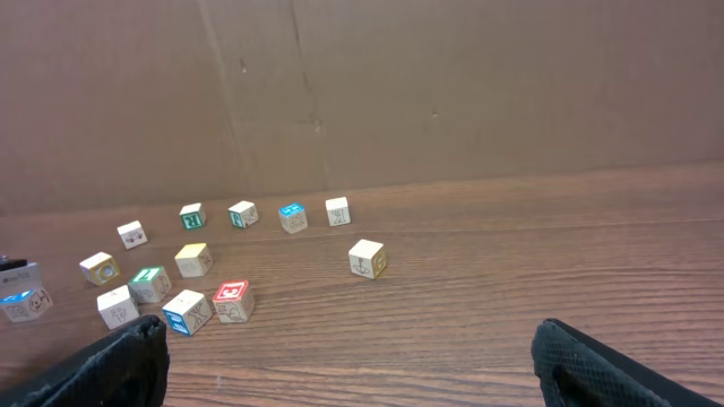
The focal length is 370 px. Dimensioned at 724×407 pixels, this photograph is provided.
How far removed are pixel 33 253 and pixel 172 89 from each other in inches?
13.97

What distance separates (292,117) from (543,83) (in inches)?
15.42

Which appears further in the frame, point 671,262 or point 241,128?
point 241,128

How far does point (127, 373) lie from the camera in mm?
78

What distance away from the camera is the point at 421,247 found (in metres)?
0.452

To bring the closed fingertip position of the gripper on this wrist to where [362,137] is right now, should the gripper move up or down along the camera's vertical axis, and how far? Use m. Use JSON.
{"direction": "up", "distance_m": 0.142}

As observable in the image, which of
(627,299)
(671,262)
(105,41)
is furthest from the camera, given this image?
(105,41)

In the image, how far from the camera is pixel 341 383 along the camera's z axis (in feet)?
0.959

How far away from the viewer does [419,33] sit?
1.742ft

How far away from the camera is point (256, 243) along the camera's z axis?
20.49 inches

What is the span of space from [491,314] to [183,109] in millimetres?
585

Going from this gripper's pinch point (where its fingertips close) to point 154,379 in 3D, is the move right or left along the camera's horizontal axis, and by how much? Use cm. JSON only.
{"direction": "left", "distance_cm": 5.0}

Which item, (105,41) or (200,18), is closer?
(200,18)

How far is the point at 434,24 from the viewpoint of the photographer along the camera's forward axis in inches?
20.60

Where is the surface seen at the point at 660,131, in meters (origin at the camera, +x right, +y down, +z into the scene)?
(0.450, -0.105, 0.543)

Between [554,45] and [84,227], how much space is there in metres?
0.843

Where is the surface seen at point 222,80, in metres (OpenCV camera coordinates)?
(-0.225, -0.200, 0.604)

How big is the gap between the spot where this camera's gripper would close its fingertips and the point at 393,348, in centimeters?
24.2

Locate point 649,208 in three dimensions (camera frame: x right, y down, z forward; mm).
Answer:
(363, 8, 453)

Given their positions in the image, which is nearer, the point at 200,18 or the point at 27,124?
the point at 200,18

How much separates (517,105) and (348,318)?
412 millimetres

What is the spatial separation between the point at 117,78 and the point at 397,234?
0.558 metres

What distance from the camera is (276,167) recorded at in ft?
2.159

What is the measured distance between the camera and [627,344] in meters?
0.286

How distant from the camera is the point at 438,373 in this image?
28.8cm

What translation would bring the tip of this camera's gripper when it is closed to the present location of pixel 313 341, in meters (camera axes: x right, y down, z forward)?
(-0.041, 0.094, 0.243)

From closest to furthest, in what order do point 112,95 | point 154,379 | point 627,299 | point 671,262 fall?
point 154,379, point 627,299, point 671,262, point 112,95
